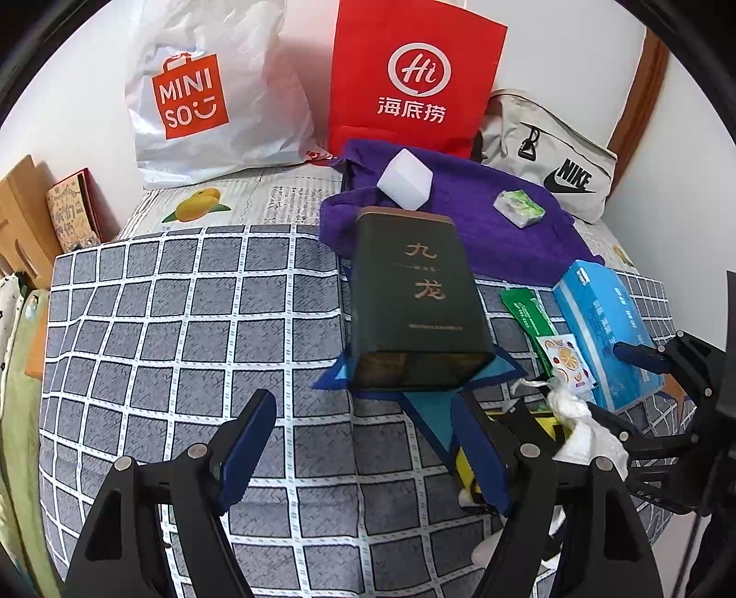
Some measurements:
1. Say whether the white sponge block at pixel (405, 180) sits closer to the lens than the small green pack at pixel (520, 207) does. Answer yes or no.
yes
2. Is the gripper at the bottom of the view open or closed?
The gripper is open, with a clear gap between its two fingers.
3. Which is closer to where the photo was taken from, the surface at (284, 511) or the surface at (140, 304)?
the surface at (284, 511)
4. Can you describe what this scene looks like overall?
A surface covered with a grey and white checked cloth holds a number of everyday items, including a dark tin with gold Chinese characters, a purple towel and a blue pack. Shopping bags and a Nike bag stand against the white wall at the back. Black gripper parts reach in from the bottom and right edges.
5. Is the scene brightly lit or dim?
Brightly lit
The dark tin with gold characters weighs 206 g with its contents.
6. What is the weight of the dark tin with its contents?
206 g
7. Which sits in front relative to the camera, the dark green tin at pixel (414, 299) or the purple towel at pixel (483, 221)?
the dark green tin
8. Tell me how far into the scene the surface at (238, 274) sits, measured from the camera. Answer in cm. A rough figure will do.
22cm
